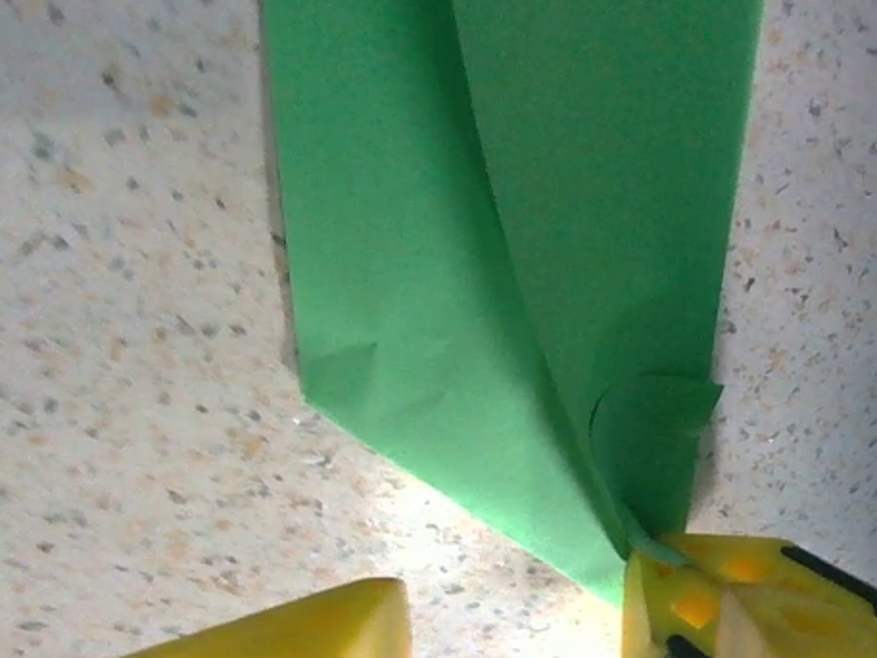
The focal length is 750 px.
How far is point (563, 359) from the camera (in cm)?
17.1
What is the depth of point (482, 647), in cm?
20.1
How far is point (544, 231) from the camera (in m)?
0.157
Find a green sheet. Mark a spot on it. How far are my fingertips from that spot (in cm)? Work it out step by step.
Where the fingertips would meet: pixel (560, 622), depth ≈ 9.3 cm
Green sheet: pixel (509, 71), depth ≈ 14.0 cm
Forward = object depth − fingertip depth = 14.0 − 9.3 = 4.7 cm
Right of the fingertips ≈ -0.9 cm
Down from the fingertips ≈ -8.6 cm
Distance = √(forward² + right² + down²) = √(4.7² + (-0.9)² + (-8.6)²) = 9.8 cm
